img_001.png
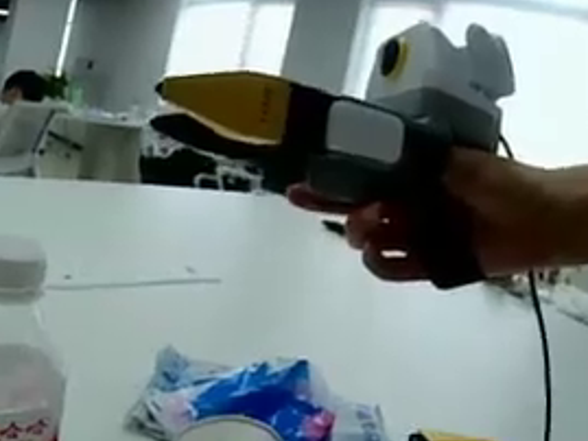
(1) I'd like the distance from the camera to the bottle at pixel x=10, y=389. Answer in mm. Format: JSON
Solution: {"answer_mm": 154}
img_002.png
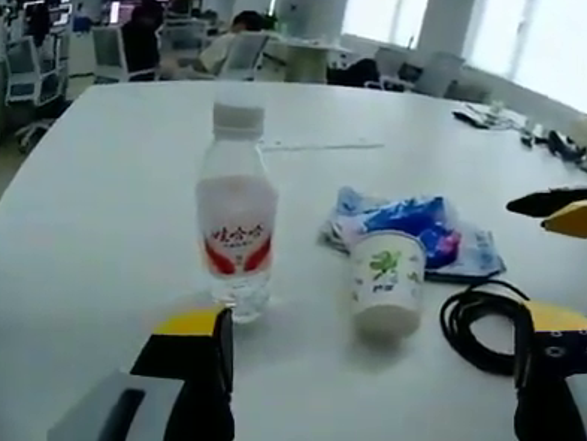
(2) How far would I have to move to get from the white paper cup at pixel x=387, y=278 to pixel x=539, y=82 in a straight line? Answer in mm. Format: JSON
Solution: {"answer_mm": 2635}
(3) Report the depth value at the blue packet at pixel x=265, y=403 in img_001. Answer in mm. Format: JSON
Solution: {"answer_mm": 348}
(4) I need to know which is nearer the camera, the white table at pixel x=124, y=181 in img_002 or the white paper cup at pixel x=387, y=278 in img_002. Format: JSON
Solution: {"answer": "white paper cup"}
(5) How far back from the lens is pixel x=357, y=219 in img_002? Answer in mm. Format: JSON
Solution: {"answer_mm": 356}
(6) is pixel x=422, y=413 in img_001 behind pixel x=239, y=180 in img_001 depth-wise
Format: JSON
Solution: {"answer": false}
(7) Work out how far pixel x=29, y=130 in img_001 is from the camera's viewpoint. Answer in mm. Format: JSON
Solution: {"answer_mm": 1973}
